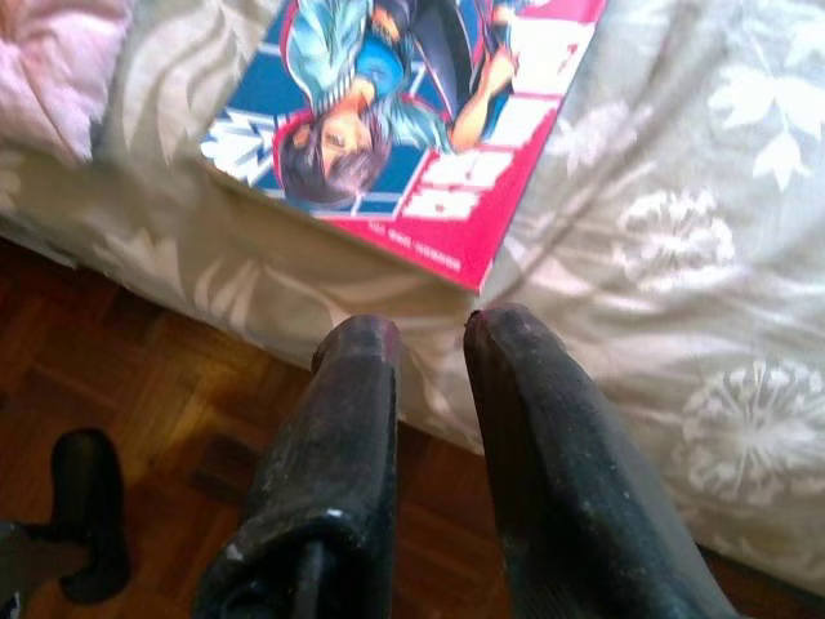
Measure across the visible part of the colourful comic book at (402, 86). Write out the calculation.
True span ≈ 12.6 cm
Edge pixels: (271, 28), (541, 147)
Span in pixels = √((541 - 271)² + (147 - 28)²) = 295 px
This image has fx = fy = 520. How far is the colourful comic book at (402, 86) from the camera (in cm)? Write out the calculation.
Distance from the camera = focal length · true span / span in pixels = 520 · 12.6 / 295 = 22.2 cm
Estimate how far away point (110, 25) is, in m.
0.220
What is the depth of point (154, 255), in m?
0.247
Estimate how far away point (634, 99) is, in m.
0.232
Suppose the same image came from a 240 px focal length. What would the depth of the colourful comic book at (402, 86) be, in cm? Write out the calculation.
Distance from the camera = focal length · true span / span in pixels = 240 · 12.6 / 295 = 10.3 cm
